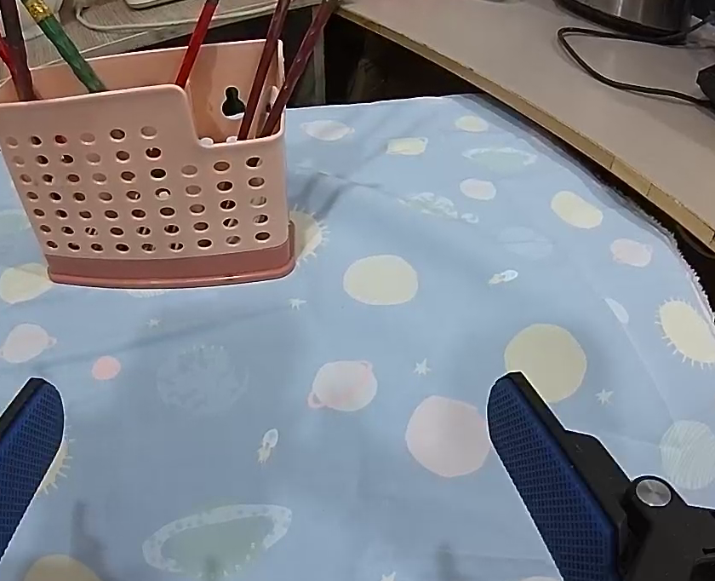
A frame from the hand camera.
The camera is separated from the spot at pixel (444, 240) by 15in.
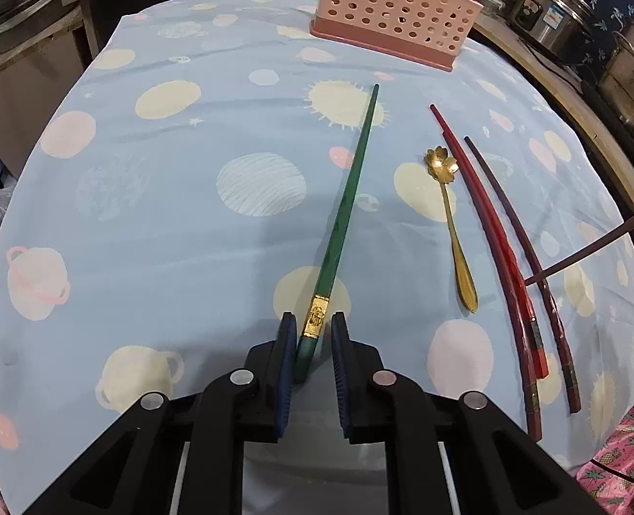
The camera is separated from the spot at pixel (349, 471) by 4in.
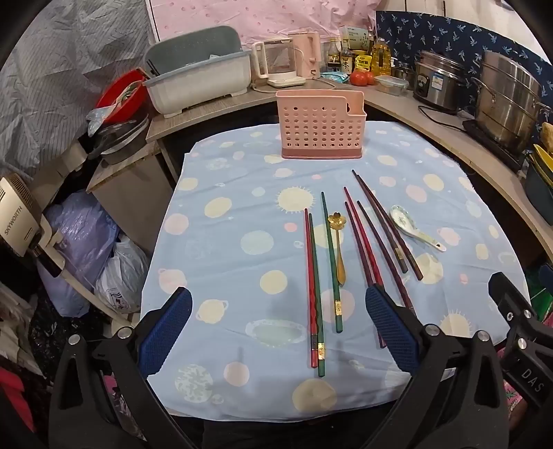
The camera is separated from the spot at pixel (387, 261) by 11in.
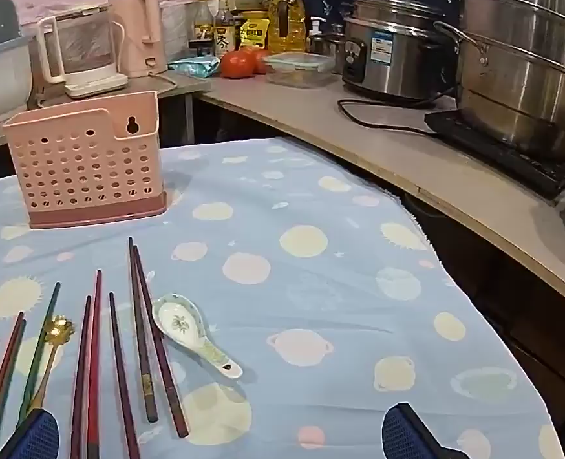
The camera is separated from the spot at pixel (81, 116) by 16in.
